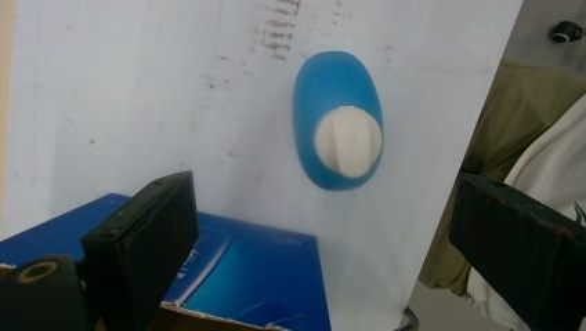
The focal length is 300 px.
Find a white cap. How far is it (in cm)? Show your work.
Pixel: (347, 141)
Edge pixels: (318, 125), (378, 155)
Size in the image = sqrt((378 - 318)^2 + (155 - 125)^2) = 67 px
Physical size ≈ 3.3 cm
Distance from the camera = focal length * physical size / size in the image = 300 * 3.3 / 67 = 14.8 cm
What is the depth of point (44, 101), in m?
0.324
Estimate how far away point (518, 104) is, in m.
0.446
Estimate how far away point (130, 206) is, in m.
0.076
